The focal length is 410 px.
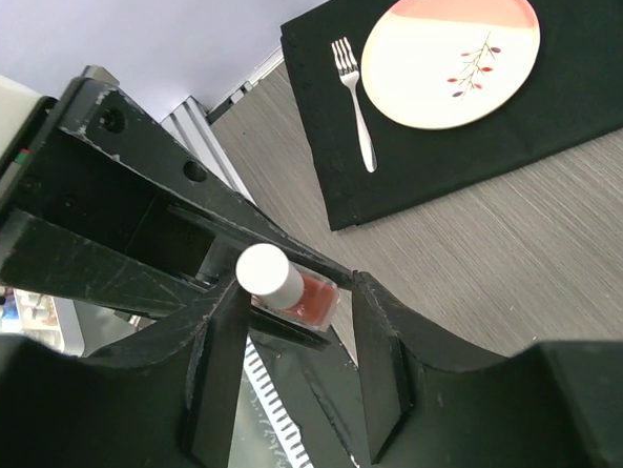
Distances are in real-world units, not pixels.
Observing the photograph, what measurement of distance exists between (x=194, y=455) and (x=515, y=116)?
19.24 inches

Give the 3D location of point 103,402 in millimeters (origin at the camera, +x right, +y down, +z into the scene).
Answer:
(-24, 19, 46)

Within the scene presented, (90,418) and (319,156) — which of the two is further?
(319,156)

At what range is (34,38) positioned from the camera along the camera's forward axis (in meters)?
0.495

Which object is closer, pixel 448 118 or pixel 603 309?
pixel 603 309

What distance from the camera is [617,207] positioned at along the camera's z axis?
408 millimetres

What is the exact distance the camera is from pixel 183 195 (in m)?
0.150

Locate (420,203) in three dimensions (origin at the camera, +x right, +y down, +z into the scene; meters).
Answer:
(0.127, -0.036, 0.482)

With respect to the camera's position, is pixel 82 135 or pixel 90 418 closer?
pixel 90 418

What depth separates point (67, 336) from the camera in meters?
0.617

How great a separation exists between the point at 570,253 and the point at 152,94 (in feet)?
1.992

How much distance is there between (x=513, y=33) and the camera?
0.474 meters

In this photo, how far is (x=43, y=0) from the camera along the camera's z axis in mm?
468

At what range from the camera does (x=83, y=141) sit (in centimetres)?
13.8

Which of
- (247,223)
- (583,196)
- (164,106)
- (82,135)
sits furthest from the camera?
(164,106)

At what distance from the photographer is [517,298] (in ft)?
1.388

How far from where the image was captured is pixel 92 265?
0.134 meters

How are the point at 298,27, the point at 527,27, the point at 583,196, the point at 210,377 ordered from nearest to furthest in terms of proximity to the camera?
the point at 210,377 → the point at 583,196 → the point at 527,27 → the point at 298,27

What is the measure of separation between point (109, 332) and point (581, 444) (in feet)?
2.274

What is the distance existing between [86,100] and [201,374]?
10.0cm

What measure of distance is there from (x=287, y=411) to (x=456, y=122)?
0.392 meters

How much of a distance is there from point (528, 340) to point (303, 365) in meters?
0.246

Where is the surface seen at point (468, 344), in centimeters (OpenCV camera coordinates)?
(3.1, 2.2, 8.2)
